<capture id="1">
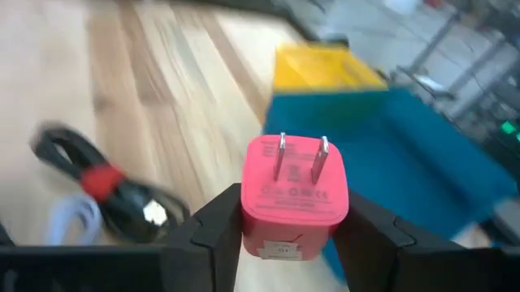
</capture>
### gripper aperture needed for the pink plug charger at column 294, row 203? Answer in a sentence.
My estimate is 1.3 inches.

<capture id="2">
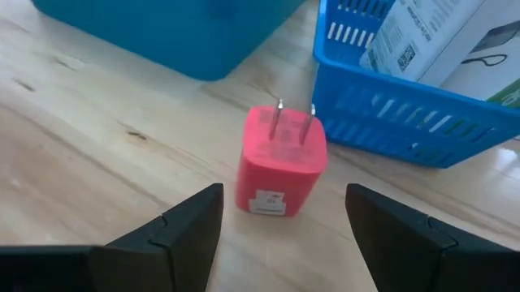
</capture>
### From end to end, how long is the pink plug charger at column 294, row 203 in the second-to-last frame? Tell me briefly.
Estimated 1.9 inches.

